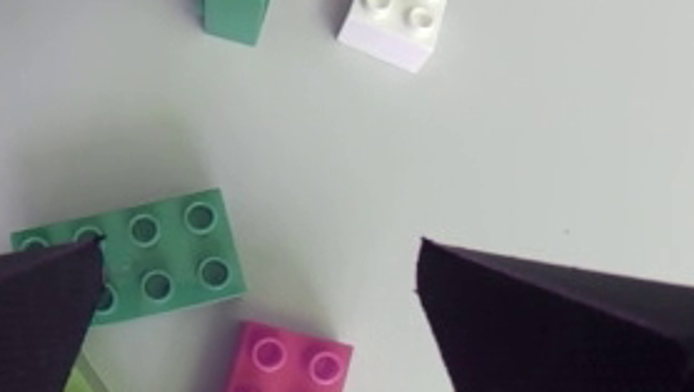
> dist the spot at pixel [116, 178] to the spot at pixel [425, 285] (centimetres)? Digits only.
10.7
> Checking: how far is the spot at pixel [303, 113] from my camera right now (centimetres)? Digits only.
18.9
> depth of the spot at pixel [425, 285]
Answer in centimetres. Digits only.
11.6
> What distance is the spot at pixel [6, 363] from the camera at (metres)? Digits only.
0.071
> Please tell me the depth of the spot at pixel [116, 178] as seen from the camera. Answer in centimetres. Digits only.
17.0
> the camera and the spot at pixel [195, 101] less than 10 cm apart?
no
